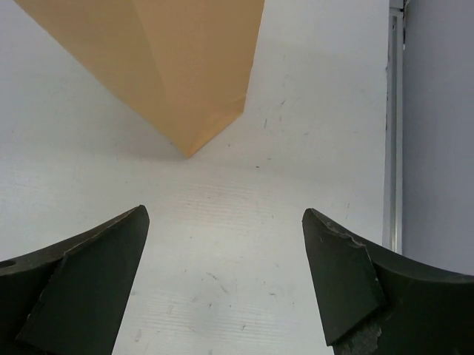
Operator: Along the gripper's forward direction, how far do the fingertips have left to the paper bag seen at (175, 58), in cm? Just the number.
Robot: 13.2
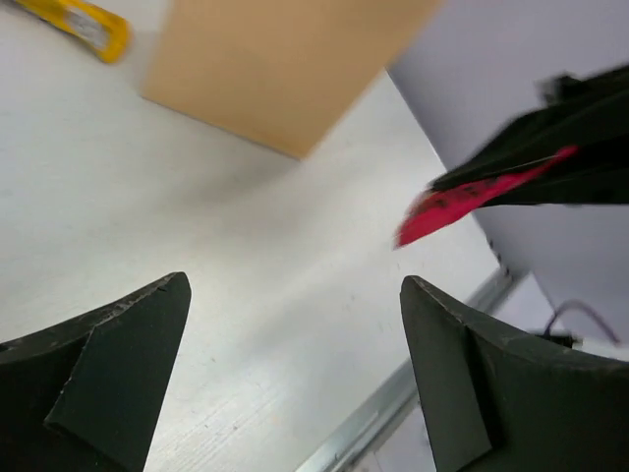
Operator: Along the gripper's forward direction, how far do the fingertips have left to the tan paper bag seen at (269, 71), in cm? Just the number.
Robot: 27.6
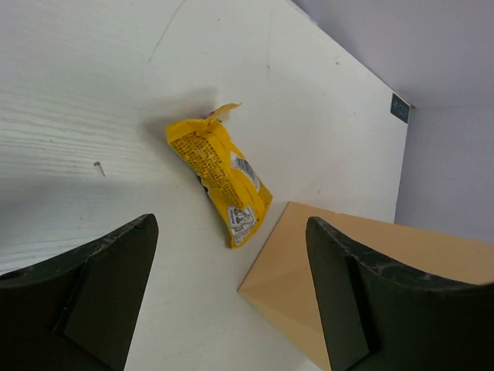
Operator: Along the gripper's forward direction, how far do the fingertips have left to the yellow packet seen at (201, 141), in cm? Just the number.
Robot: 6.9
